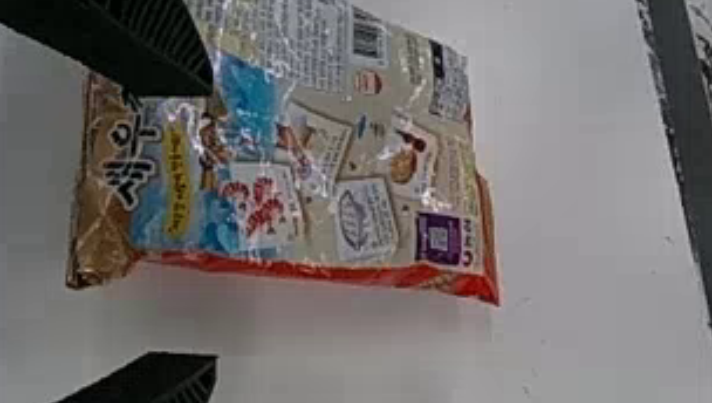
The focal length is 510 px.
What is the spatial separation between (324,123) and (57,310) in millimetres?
140

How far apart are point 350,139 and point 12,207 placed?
147 millimetres

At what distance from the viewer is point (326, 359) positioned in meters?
0.262

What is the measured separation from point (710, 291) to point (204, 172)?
2058 millimetres

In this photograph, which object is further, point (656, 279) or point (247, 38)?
point (656, 279)

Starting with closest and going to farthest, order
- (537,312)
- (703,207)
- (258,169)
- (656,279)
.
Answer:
(258,169) → (537,312) → (656,279) → (703,207)

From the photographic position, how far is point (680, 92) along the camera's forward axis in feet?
6.658

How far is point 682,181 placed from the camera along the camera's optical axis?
183.5cm

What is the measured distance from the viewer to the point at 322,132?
249 millimetres

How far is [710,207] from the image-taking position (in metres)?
1.888

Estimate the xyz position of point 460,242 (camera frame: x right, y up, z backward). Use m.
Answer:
(0.056, -0.022, -0.268)

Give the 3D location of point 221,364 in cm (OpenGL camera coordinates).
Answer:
(-6.2, -7.6, -24.1)

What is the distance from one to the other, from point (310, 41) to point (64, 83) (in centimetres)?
11.5

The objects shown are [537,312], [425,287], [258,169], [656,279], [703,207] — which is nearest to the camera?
[258,169]

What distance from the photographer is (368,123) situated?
0.261 meters

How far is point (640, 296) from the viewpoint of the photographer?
1.269 ft

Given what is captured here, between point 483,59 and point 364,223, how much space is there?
20.7cm

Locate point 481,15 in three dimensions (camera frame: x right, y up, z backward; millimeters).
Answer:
(100, 148, -403)

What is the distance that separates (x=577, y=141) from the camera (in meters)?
0.408

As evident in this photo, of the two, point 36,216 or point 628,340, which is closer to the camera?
point 36,216

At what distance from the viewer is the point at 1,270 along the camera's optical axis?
215 mm

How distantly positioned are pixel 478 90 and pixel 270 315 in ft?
0.748

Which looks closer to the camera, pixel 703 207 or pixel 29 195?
pixel 29 195
